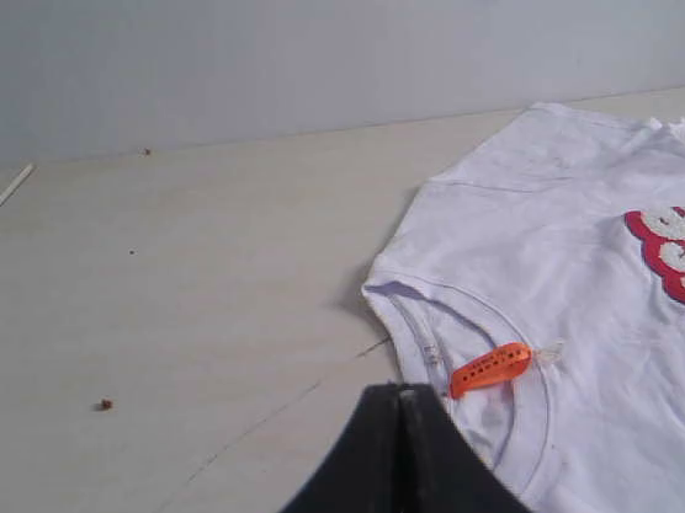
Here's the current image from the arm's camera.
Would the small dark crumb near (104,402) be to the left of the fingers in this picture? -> Yes
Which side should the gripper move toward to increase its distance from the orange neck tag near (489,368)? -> Left
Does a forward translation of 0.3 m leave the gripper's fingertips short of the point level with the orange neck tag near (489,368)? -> No
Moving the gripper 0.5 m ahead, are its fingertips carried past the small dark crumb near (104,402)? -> Yes
